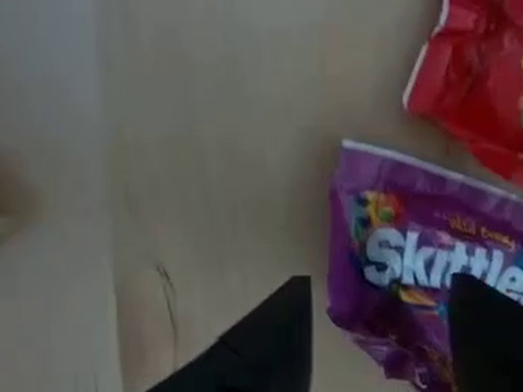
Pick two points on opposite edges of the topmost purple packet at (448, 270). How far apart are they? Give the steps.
Physical size ≈ 5.0 cm
Edge pixels: (410, 380), (480, 182)
Size in pixels = √((480 − 410)² + (380 − 182)²) = 210 px
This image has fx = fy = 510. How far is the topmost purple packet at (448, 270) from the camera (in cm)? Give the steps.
Depth = focal length × physical size ÷ size in pixels = 510 × 5.0 ÷ 210 = 12.1 cm
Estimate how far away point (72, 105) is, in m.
0.118
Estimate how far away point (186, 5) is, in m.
0.116
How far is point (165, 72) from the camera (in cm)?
11.9
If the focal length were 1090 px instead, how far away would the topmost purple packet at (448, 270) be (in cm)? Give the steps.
Depth = focal length × physical size ÷ size in pixels = 1090 × 5.0 ÷ 210 = 26.0 cm
